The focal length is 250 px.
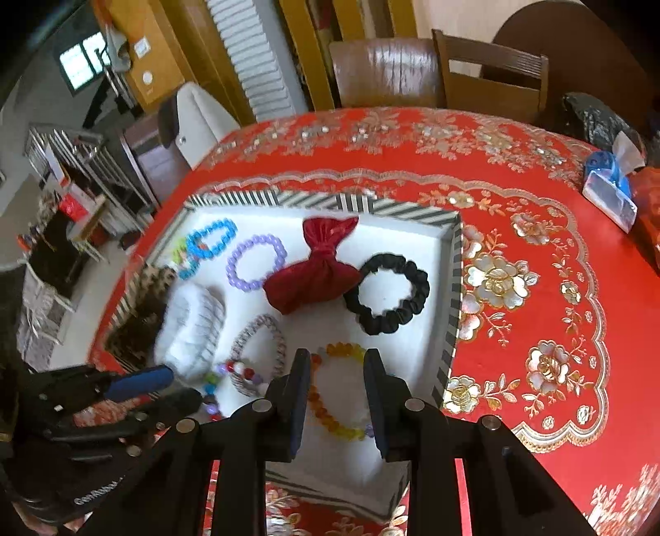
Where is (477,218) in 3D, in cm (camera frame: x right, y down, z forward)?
(14.8, -7.6, 22.4)

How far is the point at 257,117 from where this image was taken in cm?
88.5

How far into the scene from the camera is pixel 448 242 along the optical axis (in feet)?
0.661

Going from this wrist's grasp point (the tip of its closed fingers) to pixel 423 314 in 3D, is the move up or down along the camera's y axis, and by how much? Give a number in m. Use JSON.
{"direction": "up", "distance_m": 0.020}

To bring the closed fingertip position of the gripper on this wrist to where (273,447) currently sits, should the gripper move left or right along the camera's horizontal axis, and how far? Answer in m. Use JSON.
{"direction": "left", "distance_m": 0.019}

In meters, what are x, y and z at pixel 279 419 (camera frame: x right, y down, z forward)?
(-0.018, 0.043, 0.076)

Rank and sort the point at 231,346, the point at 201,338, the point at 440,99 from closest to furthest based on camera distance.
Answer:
the point at 201,338 → the point at 231,346 → the point at 440,99

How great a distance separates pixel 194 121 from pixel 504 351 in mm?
931

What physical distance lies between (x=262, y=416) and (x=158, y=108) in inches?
39.58

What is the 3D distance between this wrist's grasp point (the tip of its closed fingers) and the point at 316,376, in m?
0.058

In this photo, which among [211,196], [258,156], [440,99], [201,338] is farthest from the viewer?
[440,99]

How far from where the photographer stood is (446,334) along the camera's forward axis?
0.506 ft

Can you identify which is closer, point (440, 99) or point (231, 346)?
point (231, 346)

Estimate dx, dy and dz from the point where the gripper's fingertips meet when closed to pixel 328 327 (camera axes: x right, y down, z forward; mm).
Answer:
(-5, -10, 68)

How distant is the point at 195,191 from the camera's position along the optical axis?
37.0 centimetres

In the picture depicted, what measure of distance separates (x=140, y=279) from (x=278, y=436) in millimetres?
268

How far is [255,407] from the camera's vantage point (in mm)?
77

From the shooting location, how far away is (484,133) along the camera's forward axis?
0.305 meters

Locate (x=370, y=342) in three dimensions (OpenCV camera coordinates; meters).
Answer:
(0.028, 0.037, 0.185)

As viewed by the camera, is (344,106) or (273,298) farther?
(344,106)

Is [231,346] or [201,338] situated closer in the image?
[201,338]

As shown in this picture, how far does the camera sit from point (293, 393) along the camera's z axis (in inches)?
3.50

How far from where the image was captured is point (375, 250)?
22.3 centimetres

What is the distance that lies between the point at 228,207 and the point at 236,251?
7.2cm

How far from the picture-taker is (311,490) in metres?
0.122

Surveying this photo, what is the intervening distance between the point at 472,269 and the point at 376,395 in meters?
0.163

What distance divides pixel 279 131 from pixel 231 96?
2.220 ft
